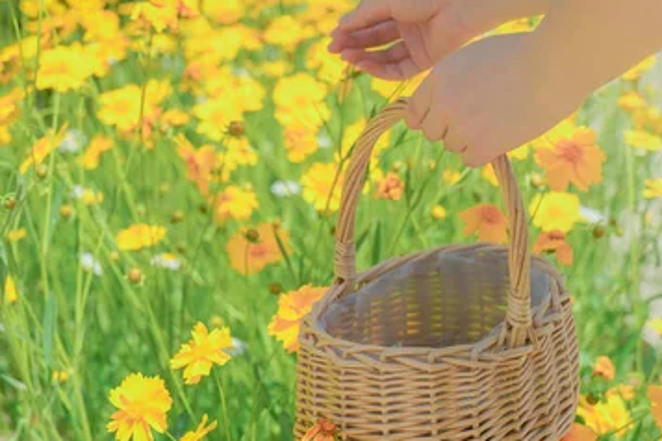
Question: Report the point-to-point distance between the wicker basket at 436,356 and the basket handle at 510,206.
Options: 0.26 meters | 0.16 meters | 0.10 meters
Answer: 0.10 meters

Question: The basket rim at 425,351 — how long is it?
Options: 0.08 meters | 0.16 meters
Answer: 0.16 meters

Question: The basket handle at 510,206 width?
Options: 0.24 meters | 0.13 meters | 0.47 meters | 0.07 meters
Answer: 0.13 meters

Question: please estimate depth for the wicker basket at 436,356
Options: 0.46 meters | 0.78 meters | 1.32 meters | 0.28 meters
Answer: 1.32 meters

